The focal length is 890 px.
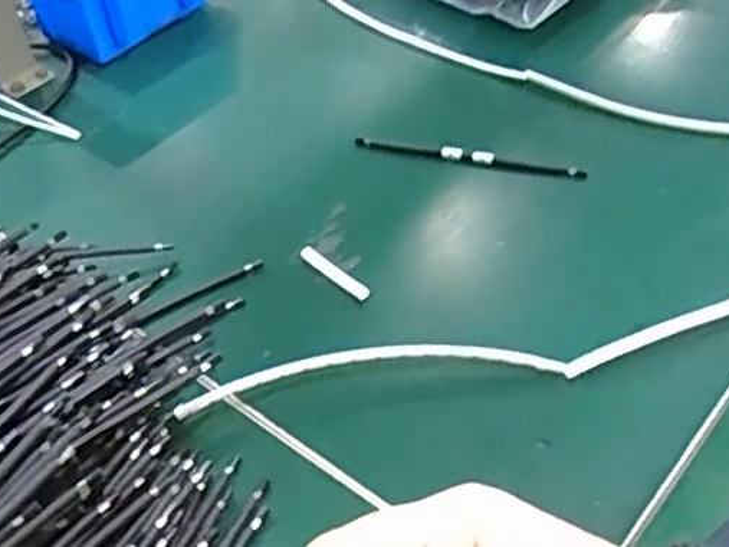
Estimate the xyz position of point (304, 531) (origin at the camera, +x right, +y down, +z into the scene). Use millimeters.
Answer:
(-29, 123, 423)

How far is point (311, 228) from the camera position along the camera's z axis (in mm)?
570

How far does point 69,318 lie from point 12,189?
0.240 m

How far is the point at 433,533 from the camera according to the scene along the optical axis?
0.224m

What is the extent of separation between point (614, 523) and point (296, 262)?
0.790 ft

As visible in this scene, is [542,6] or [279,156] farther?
[542,6]

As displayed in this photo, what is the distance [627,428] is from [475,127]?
0.829 ft

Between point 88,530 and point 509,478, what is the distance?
19.9 centimetres

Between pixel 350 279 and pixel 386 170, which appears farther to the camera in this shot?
pixel 386 170

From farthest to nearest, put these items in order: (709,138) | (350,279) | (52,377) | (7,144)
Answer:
(7,144) > (709,138) > (350,279) > (52,377)

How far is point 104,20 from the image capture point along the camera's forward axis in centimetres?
70.5

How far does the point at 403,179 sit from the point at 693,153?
191 mm

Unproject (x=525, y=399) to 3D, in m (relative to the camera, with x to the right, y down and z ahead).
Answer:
(0.084, 0.065, 0.463)

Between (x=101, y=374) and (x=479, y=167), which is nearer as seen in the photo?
(x=101, y=374)

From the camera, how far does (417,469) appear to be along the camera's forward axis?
17.35 inches

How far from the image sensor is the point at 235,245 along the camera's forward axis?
56.4cm

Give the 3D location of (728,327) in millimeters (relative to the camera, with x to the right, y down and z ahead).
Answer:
(196, 29, 485)

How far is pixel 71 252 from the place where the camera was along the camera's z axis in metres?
0.539

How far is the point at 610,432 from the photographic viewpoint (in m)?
0.451

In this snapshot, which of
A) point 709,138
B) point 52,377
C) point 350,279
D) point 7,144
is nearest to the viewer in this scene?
point 52,377

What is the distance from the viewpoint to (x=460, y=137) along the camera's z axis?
2.026 feet

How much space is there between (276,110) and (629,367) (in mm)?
329

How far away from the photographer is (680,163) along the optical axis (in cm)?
58.4
